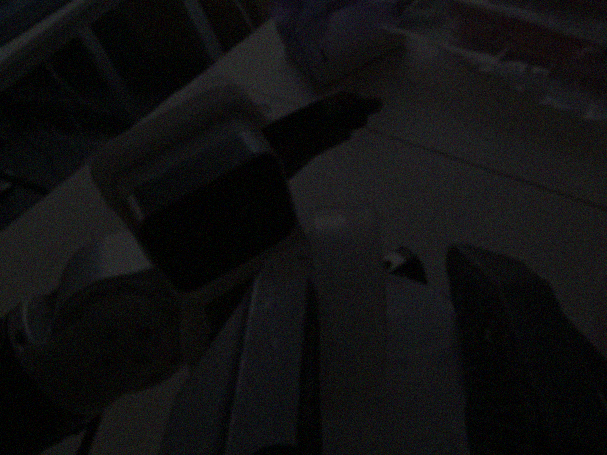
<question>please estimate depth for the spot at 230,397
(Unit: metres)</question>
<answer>0.065 m</answer>
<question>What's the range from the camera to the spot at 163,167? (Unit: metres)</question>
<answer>0.149 m</answer>
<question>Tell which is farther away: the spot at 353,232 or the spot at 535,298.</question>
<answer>The spot at 353,232</answer>
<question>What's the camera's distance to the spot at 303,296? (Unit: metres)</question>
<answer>0.079 m</answer>
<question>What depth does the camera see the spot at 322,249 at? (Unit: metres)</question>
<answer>0.097 m</answer>
